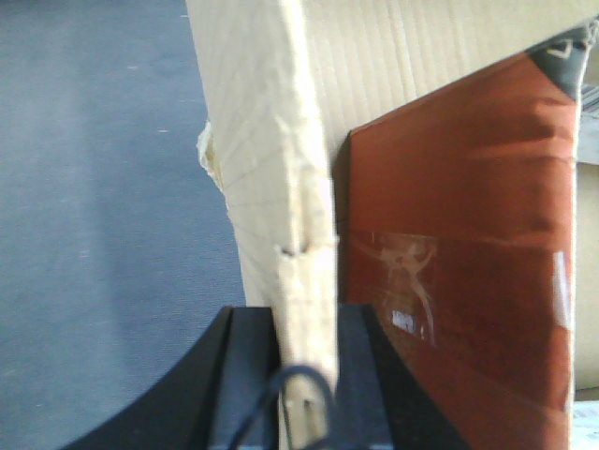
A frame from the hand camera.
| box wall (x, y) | [272, 141] |
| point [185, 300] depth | 0.486 metres. |
